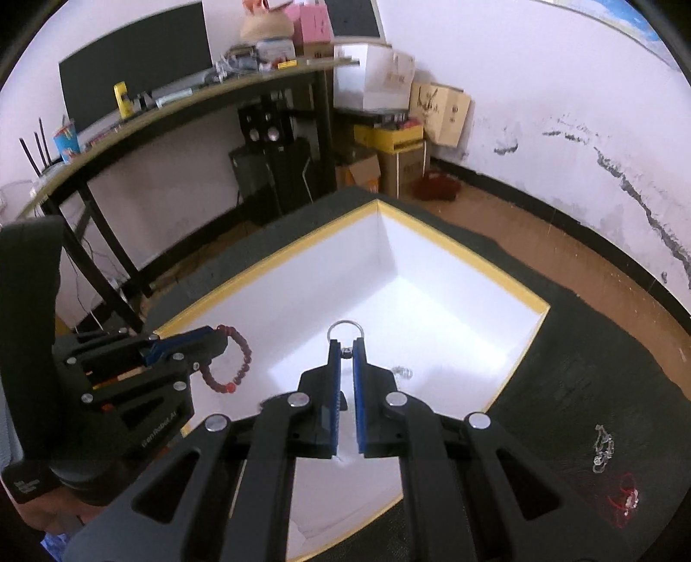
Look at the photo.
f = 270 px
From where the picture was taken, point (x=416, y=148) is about 119.2 cm away.
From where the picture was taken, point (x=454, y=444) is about 6.3 cm away.
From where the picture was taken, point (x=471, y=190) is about 139.6 cm away.
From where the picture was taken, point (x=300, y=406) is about 7.5 cm away.
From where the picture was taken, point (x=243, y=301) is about 26.9 cm away.
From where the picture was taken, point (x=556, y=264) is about 96.1 cm away.
